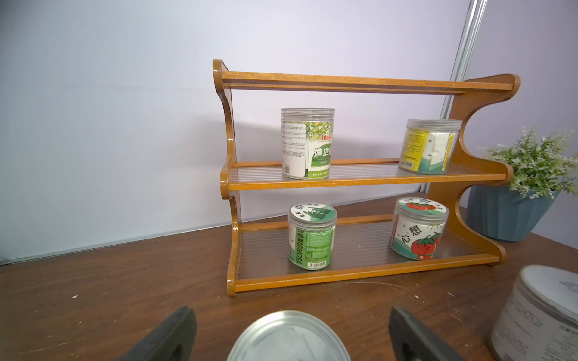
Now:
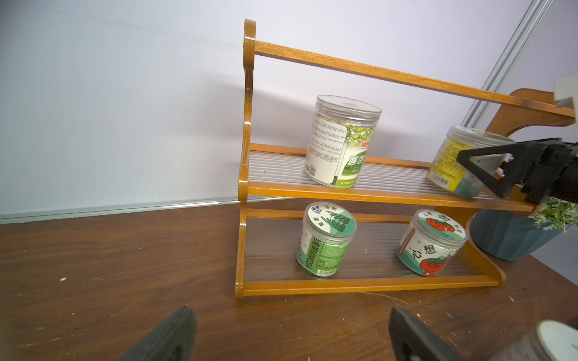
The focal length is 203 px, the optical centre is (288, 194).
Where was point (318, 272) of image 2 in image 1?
[308, 265]
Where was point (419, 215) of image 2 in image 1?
[400, 201]
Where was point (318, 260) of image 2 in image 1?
[306, 251]
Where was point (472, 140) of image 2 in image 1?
[426, 125]
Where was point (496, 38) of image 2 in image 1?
[443, 53]
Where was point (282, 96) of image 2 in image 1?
[264, 124]
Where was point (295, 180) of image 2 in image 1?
[273, 178]
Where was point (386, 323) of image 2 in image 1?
[381, 306]
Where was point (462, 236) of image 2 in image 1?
[443, 211]
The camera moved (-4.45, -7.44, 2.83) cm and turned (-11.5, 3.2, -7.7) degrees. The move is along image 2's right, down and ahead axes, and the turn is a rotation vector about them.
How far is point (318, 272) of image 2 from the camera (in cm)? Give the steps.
In image 1: (308, 265)
Lens distortion: small
With the camera's turn undone = (308, 265) rotated by (11.5, -3.2, 7.7) degrees = (289, 223)
Shift in y = 223 - 272 = -49 px
Pixels from centre = 223 - 194 = 29 px
Depth = (focal length * move down - pixels from centre * move ahead) / shift = (203 * (-7.44) - 29 * 2.83) / (-49) = (-1510.32 - 82.07) / (-49) = -1592.39 / (-49) = 32.5 cm
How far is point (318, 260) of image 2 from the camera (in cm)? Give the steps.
In image 1: (306, 251)
Lens distortion: small
With the camera's turn undone = (306, 251) rotated by (11.5, -3.2, 7.7) degrees = (289, 210)
Shift in y = 210 - 260 = -50 px
Pixels from centre = 210 - 194 = 16 px
Depth = (focal length * move down - pixels from centre * move ahead) / shift = (203 * (-7.44) - 16 * 2.83) / (-50) = (-1510.32 - 45.28) / (-50) = -1555.6 / (-50) = 31.1 cm
